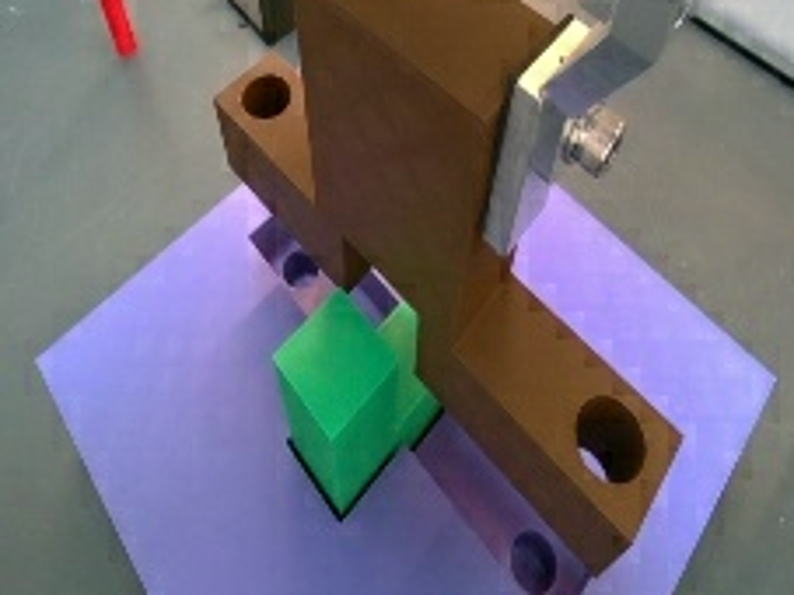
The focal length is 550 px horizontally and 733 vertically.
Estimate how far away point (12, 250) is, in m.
0.332
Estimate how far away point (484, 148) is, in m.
0.118
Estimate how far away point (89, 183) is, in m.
0.356
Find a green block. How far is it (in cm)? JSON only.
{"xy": [337, 376], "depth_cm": 17.9}
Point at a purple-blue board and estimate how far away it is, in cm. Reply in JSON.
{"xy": [169, 397], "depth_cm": 23.1}
